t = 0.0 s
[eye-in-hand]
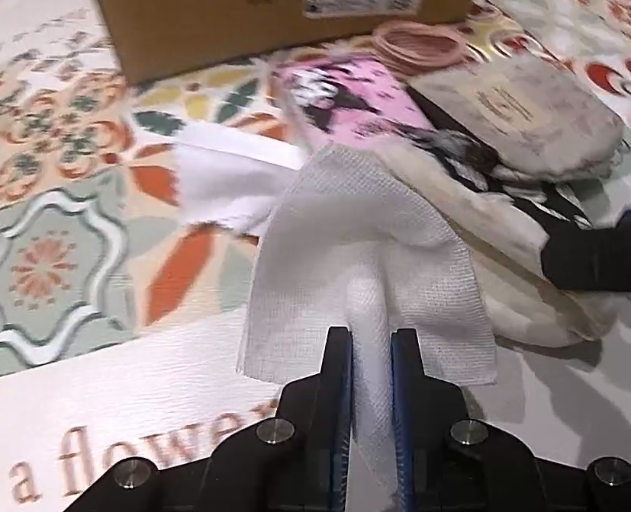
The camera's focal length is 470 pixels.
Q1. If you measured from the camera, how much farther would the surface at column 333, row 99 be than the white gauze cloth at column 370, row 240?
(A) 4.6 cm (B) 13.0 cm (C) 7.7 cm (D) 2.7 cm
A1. (C) 7.7 cm

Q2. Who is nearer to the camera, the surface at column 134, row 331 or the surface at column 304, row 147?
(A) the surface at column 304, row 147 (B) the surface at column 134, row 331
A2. (B) the surface at column 134, row 331

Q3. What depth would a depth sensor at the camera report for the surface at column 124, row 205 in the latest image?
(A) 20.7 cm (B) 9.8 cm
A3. (A) 20.7 cm

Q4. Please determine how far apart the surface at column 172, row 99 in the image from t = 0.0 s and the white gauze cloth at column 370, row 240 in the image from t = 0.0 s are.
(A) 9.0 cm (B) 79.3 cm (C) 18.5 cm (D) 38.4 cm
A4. (C) 18.5 cm

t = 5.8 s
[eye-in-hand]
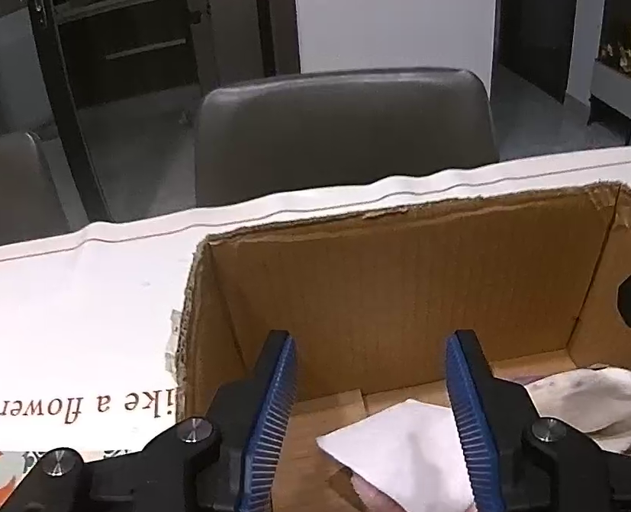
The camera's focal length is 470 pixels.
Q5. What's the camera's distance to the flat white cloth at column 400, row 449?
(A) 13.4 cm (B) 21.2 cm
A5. (B) 21.2 cm

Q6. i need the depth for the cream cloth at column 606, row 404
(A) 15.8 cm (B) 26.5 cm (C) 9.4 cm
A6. (A) 15.8 cm

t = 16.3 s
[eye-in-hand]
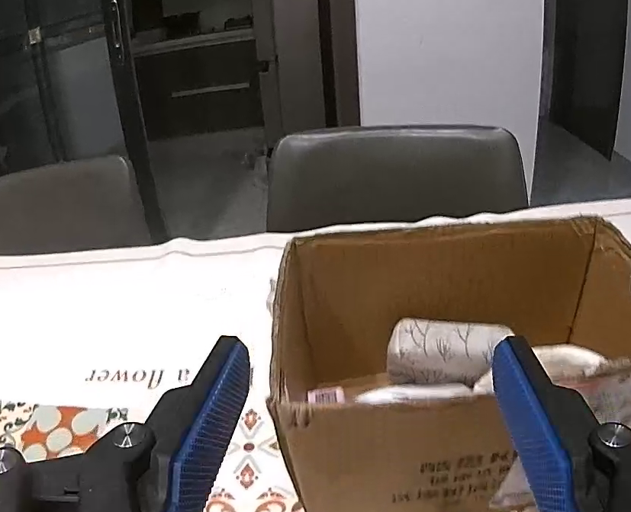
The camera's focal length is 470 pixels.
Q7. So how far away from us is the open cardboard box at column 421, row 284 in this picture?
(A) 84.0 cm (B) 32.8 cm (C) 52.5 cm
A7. (B) 32.8 cm

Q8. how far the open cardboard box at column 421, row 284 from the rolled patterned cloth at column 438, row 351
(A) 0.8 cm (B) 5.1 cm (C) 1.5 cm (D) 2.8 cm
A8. (B) 5.1 cm

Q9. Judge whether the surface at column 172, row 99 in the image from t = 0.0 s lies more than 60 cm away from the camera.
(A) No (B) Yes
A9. (A) No

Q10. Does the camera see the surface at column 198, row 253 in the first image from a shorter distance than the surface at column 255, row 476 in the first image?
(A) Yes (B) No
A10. (B) No

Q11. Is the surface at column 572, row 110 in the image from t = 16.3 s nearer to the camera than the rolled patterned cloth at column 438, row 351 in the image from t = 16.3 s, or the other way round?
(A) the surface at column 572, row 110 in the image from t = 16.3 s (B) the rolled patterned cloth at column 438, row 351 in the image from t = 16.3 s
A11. (B) the rolled patterned cloth at column 438, row 351 in the image from t = 16.3 s

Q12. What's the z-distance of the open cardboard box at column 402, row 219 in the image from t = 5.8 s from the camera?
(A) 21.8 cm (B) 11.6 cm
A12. (A) 21.8 cm

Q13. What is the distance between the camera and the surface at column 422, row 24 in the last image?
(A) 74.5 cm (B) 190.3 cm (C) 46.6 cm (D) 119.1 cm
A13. (D) 119.1 cm

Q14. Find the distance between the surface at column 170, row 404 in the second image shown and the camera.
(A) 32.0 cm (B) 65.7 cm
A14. (A) 32.0 cm

